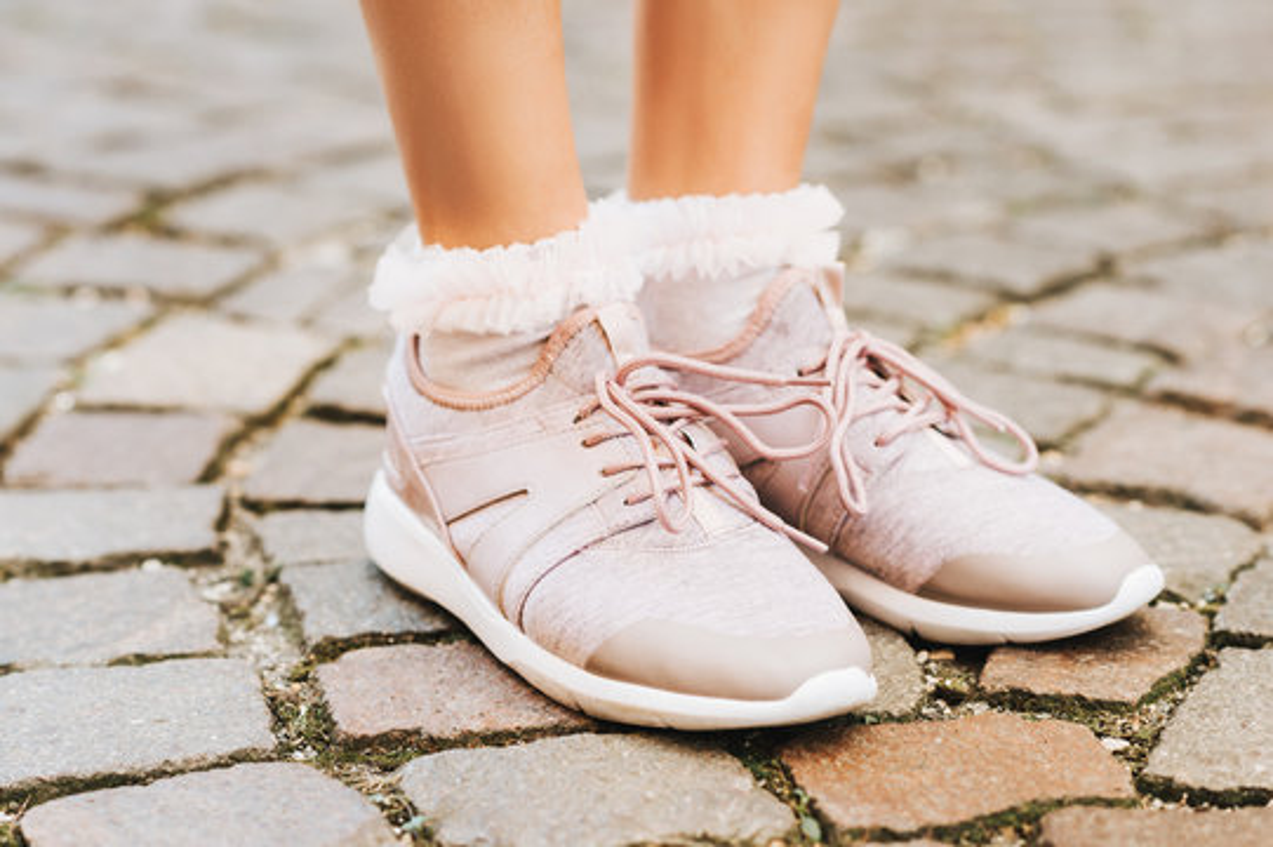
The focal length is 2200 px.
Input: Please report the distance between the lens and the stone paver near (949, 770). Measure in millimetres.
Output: 804
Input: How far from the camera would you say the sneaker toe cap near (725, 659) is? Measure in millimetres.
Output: 802
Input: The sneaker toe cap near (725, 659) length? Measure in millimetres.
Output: 102
